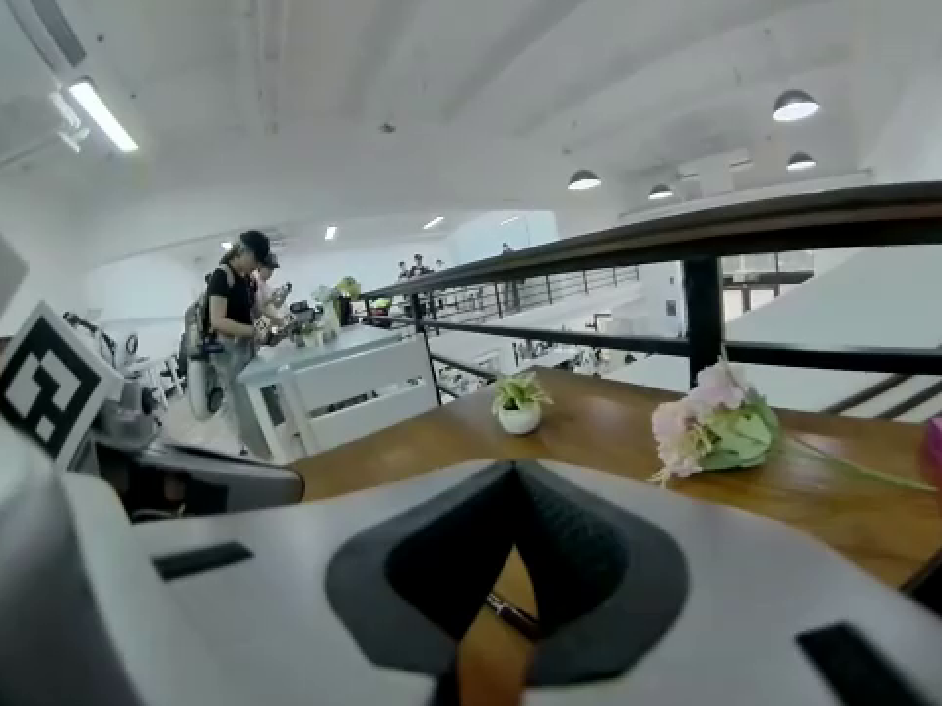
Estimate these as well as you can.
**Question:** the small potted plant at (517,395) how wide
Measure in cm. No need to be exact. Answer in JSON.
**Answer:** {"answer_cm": 8}

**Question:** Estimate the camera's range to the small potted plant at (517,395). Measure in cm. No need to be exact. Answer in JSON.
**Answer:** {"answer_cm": 41}

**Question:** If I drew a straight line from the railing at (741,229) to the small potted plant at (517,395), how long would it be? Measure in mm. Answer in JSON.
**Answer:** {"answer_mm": 411}

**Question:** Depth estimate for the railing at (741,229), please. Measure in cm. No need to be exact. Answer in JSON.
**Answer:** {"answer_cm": 37}

